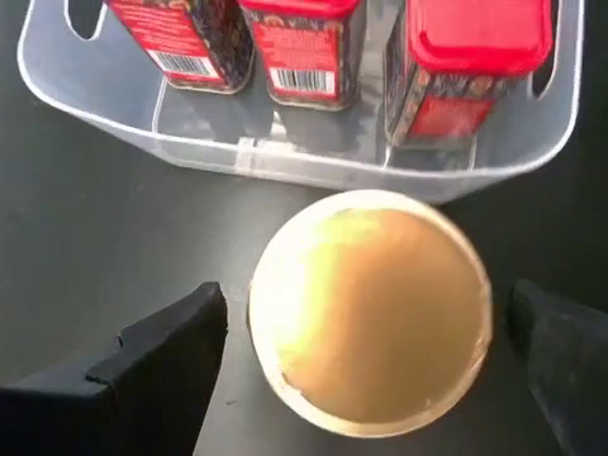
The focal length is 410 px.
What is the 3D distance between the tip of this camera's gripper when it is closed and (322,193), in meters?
0.117

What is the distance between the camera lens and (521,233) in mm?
206

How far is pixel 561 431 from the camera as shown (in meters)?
0.081

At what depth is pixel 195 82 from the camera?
0.218 m

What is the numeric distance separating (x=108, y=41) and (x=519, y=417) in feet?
0.853

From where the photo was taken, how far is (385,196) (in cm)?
9.8

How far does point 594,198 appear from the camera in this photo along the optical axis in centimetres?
20.6

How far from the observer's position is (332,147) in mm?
222

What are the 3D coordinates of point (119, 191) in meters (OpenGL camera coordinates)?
(-0.100, 0.020, -0.229)

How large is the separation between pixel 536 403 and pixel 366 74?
0.192 m

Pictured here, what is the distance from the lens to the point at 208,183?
225 mm

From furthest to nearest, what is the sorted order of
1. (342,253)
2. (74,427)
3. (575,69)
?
(575,69), (342,253), (74,427)

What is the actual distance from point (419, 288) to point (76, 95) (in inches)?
6.02

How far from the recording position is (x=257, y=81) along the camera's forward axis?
9.07 inches

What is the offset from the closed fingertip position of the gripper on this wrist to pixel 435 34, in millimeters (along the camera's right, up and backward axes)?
(27, 84, -25)

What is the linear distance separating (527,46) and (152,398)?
147 mm

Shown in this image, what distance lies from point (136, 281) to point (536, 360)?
191 mm

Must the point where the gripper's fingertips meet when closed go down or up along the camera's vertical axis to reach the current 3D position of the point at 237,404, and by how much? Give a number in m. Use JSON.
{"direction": "down", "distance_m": 0.068}

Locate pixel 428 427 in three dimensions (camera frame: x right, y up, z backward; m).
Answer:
(0.061, -0.097, -0.194)

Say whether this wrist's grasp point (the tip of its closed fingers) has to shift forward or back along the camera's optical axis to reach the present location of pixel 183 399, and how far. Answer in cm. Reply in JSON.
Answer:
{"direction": "back", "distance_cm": 2.8}

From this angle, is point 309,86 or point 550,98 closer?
point 550,98

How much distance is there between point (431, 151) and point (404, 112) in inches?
1.91

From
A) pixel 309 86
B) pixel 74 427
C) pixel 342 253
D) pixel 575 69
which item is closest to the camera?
pixel 74 427

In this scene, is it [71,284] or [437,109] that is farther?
[71,284]

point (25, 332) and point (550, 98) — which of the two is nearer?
point (550, 98)

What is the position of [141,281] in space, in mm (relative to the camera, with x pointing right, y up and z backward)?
(-85, -28, -219)

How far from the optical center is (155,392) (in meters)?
0.070
